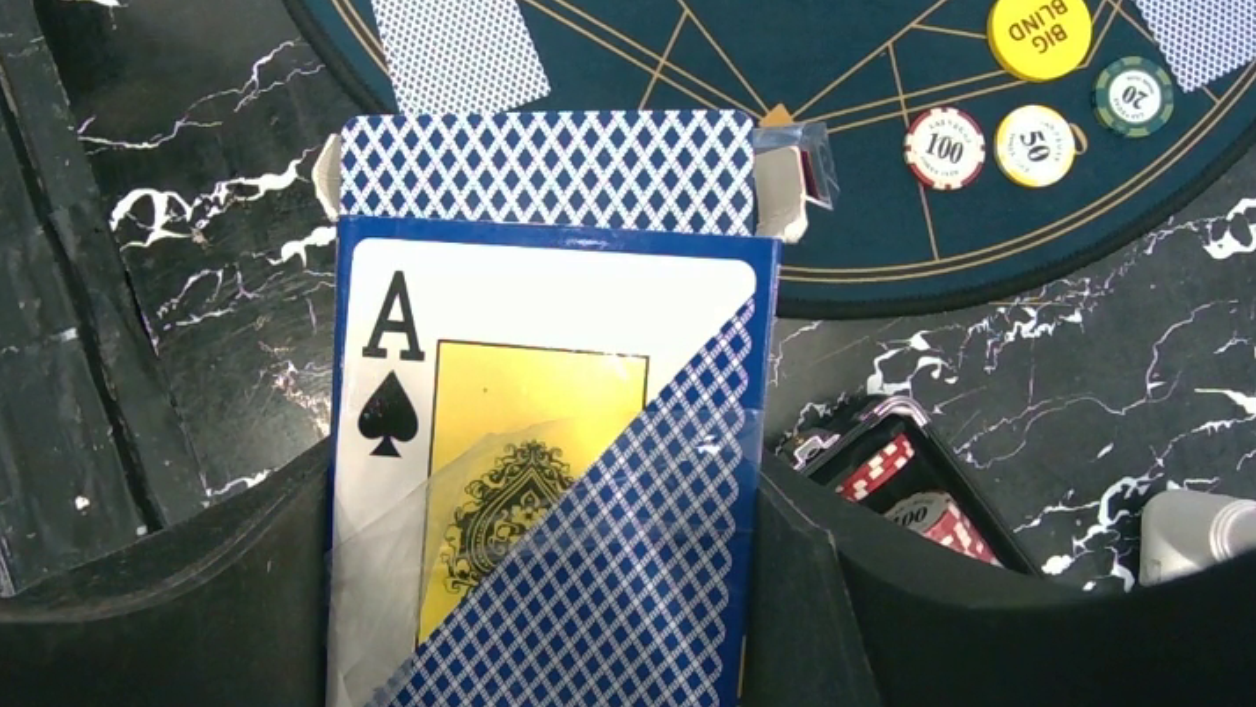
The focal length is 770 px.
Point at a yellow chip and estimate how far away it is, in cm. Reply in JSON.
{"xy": [1040, 27], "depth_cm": 37.0}
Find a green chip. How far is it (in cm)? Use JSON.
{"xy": [1133, 95], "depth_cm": 37.3}
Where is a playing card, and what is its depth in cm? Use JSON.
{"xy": [521, 329], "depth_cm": 11.2}
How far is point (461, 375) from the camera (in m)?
0.112
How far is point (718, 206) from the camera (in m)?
0.110
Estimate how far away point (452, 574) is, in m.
0.110
